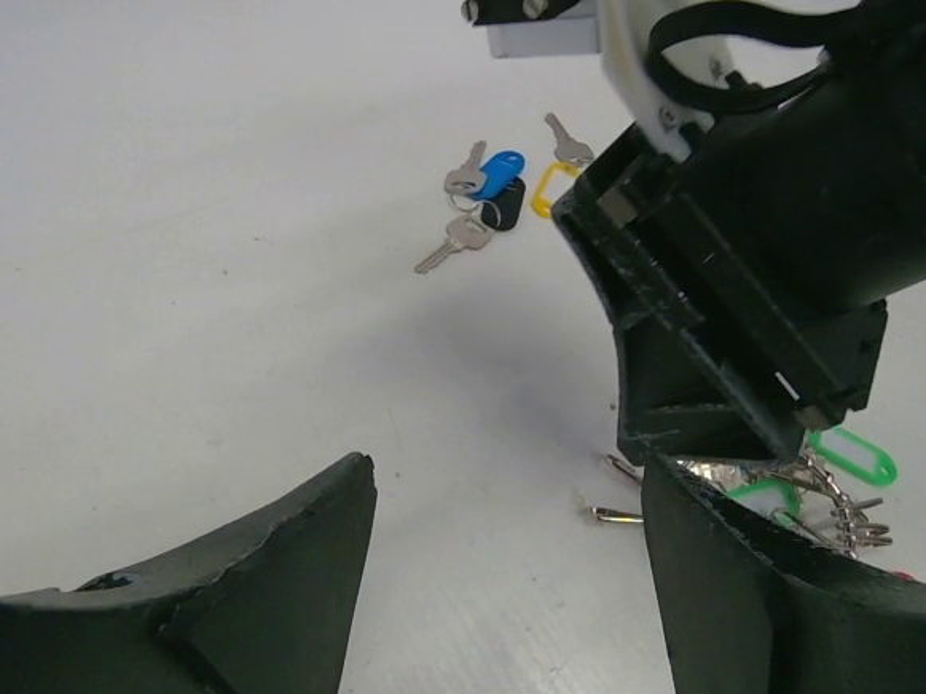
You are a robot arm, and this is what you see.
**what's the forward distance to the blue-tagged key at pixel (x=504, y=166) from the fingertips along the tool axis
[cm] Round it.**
The remaining forward travel before the fingers are even with the blue-tagged key at pixel (x=504, y=166) is 27 cm.

